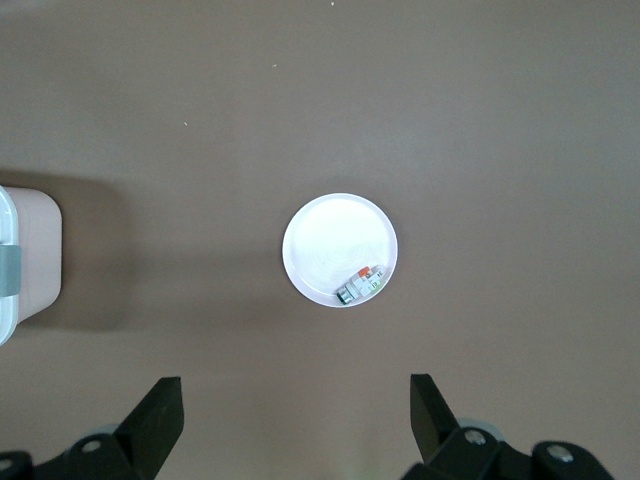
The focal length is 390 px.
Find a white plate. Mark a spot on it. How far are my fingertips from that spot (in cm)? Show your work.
Where the fingertips would meet: at (296, 382), depth: about 16.4 cm
White plate: at (338, 234), depth: about 63.1 cm
Forward = object depth - fingertip depth = 63.1 - 16.4 = 46.7 cm
Right of the fingertips: about 3.7 cm
Down from the fingertips: about -7.1 cm
Straight-line distance = sqrt(forward^2 + right^2 + down^2) = sqrt(46.7^2 + 3.7^2 + (-7.1)^2) = 47.4 cm
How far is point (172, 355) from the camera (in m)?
0.66
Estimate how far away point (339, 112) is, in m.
0.61
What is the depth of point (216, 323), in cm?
65.0
